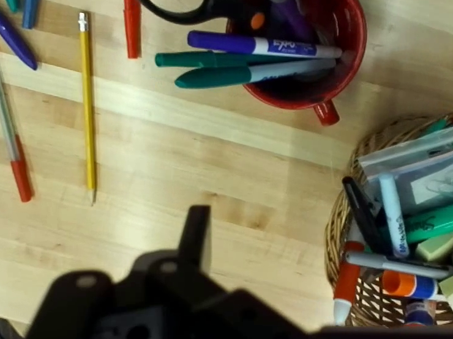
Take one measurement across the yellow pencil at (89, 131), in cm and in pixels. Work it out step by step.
Actual size ≈ 17.3 cm
Opposite edges: (83, 11), (93, 202)
Size in pixels = √((93 - 83)² + (202 - 11)²) = 191 px
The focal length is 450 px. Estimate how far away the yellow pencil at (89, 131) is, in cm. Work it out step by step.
Depth = focal length × actual size / size in pixels = 450 × 17.3 / 191 = 40.8 cm
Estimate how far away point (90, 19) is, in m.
0.374
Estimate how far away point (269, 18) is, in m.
0.291
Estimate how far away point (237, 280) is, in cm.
44.6
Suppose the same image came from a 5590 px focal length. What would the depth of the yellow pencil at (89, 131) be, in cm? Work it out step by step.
Depth = focal length × actual size / size in pixels = 5590 × 17.3 / 191 = 506.3 cm
